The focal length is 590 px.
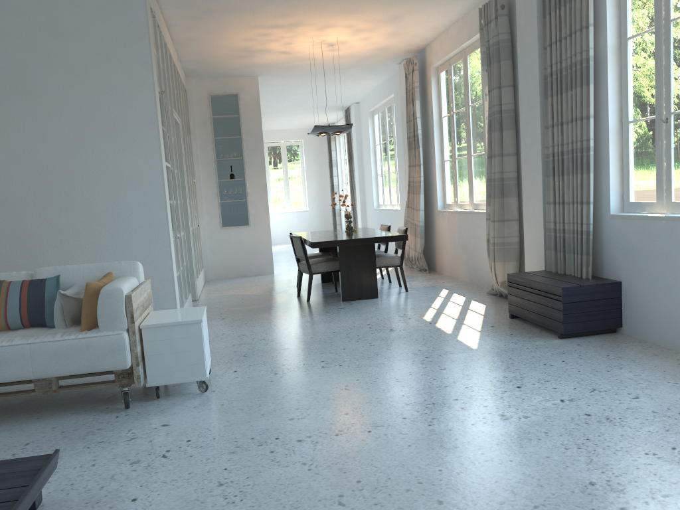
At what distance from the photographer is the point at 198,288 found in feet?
25.7

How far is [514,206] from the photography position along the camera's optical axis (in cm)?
593

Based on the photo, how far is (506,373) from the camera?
3.78 meters

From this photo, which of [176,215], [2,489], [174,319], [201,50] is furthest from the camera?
[201,50]

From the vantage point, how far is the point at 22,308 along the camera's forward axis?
3805mm

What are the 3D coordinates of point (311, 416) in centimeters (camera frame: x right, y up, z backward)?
(-16, -85, -327)

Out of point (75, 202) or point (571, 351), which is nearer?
point (571, 351)

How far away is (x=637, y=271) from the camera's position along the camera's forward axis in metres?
4.32

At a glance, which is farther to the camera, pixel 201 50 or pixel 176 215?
pixel 201 50

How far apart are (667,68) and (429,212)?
196 inches

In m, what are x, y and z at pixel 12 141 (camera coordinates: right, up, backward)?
(-2.68, 0.99, -4.82)

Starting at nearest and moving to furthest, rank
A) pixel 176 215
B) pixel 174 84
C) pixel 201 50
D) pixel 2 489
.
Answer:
pixel 2 489 < pixel 176 215 < pixel 174 84 < pixel 201 50

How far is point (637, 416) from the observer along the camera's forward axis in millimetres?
2960

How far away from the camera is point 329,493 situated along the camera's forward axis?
7.85 feet

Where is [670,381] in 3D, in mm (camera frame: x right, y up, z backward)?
(1920, -692, -3422)

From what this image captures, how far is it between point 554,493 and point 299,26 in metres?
6.08

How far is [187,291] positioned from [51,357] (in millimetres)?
3023

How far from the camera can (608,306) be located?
4510 mm

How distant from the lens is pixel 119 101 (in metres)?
4.93

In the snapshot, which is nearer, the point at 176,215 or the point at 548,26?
the point at 548,26

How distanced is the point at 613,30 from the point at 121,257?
4.33 m

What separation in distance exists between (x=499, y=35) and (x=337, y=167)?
10536 mm

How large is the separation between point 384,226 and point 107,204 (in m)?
4.02
